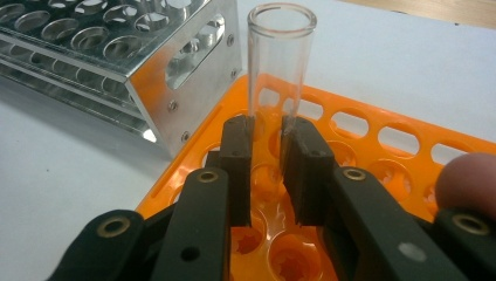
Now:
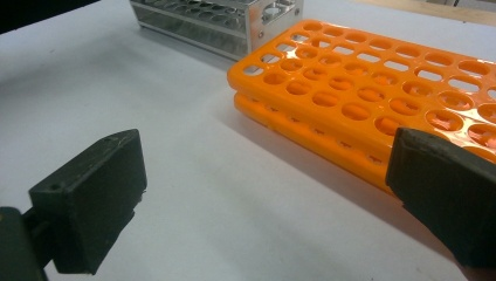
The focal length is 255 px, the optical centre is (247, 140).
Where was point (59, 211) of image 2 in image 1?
out of view
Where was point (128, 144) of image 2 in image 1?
on the gripper
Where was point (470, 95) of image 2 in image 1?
out of view
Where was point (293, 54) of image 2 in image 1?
hidden
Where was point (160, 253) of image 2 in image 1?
out of view
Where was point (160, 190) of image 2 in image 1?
out of view
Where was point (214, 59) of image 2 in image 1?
[106, 133]
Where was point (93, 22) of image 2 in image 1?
out of view
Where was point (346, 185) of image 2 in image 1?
out of view
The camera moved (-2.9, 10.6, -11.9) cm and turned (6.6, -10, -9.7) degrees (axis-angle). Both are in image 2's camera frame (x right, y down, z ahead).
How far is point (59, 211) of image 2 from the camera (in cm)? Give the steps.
Same point in image 1: out of view, so can't triangulate
Depth by eye ≈ 5.7 cm
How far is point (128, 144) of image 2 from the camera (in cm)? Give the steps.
Same point in image 1: it moves with the camera, so can't triangulate
Depth by eye ≈ 7.7 cm
